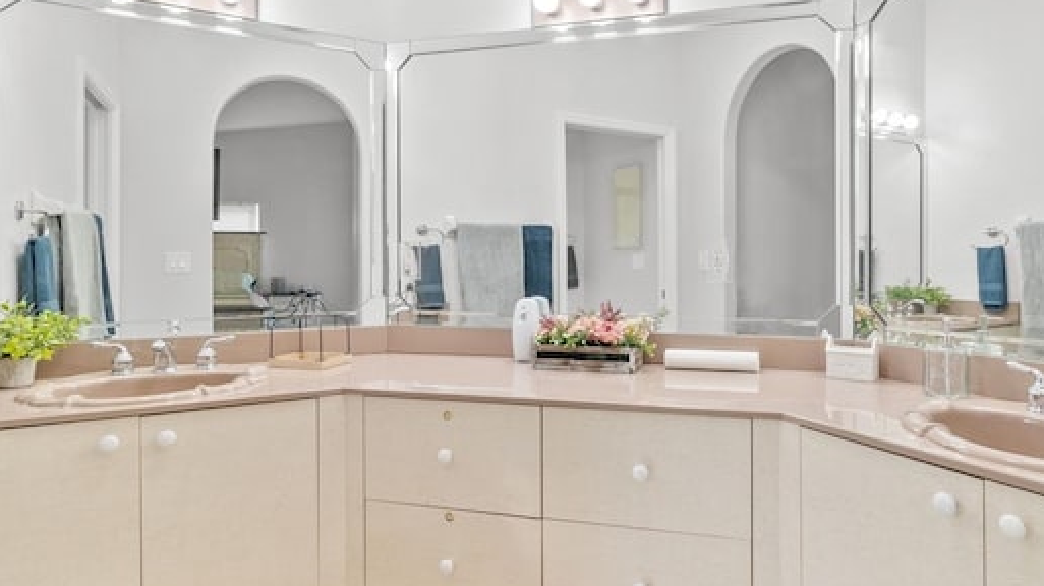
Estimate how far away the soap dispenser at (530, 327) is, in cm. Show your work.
Endpoints: (534, 296), (524, 362)
Actual size ≈ 21.9 cm
Size in the image = √((534 − 524)² + (362 − 296)²) = 67 px
Focal length ≈ 670 px
Depth = focal length × actual size ÷ size in the image = 670 × 21.9 ÷ 67 = 219.0 cm
